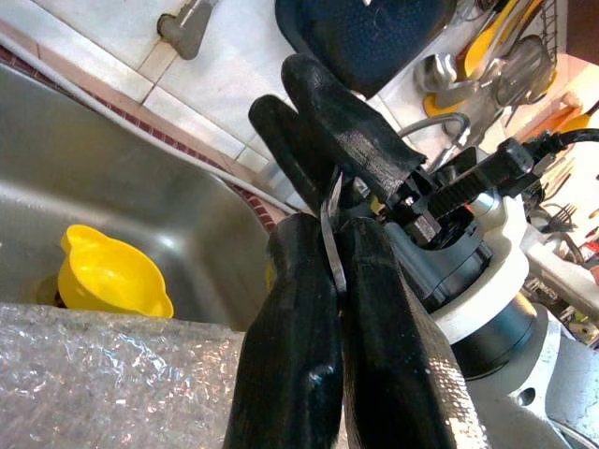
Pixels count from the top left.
- i need the depth for the yellow funnel at (108, 275)
Measure in mm. Roughly is fine.
= 438
- camera to the surface at (138, 102) distance pls
Measure in mm. Roughly is fine.
= 526
- Camera-wise, the surface at (103, 272) or the surface at (70, 312), which is closer?
= surface at (70, 312)
